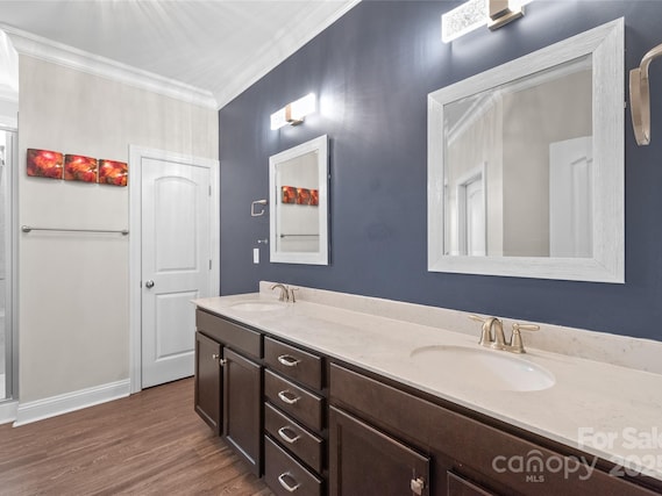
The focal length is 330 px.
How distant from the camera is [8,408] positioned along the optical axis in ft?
7.73

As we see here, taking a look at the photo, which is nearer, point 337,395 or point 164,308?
point 337,395

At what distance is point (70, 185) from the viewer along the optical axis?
2.51 m

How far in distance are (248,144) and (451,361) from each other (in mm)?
2403

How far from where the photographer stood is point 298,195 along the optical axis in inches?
89.3

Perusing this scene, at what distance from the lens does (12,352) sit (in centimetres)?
237

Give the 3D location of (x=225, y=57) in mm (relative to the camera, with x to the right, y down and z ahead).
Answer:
(-839, -1510, 2600)

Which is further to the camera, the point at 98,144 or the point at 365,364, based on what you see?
the point at 98,144

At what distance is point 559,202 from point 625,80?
0.39 meters

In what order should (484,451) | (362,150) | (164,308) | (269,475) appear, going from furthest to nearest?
(164,308) > (362,150) > (269,475) > (484,451)

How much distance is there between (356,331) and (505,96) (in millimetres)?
1108

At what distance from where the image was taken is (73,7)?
2043 mm

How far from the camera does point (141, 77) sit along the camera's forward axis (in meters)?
2.82

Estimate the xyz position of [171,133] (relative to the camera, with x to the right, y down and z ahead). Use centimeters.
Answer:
(-148, -107, 304)

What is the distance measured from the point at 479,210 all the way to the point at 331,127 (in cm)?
108

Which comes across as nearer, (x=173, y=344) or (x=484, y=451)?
(x=484, y=451)

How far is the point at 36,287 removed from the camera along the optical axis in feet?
7.76

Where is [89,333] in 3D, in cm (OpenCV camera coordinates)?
(-192, 68, 259)

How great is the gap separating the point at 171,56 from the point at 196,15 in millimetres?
619

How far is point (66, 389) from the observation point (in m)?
2.49

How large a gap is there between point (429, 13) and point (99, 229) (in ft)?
8.96

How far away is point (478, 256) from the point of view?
135cm

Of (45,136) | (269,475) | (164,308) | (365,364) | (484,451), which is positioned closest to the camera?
(484,451)
